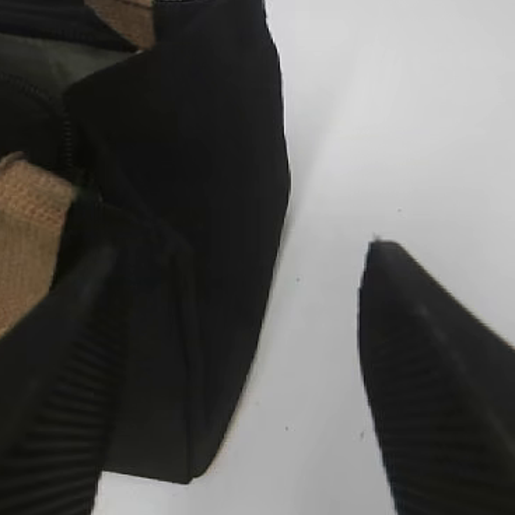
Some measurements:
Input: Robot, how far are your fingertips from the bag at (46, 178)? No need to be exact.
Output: That's about 9 cm.
